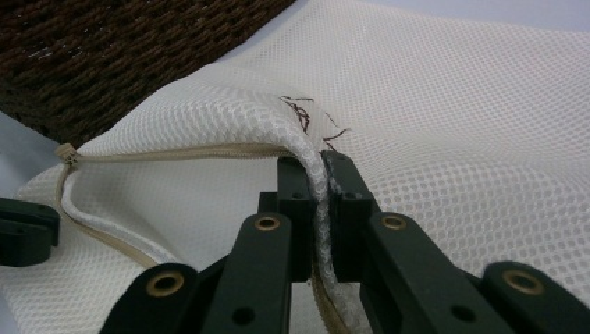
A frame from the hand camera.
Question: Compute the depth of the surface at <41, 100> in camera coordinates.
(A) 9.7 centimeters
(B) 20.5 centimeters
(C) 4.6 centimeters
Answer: B

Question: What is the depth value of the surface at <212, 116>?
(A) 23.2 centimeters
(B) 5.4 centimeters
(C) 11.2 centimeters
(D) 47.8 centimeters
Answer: C

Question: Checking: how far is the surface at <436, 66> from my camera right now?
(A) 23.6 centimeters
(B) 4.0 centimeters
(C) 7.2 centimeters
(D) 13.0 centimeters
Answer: A

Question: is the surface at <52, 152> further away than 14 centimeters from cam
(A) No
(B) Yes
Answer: B

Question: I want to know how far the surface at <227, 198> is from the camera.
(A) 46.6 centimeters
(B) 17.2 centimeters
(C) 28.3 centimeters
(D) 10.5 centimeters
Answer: B

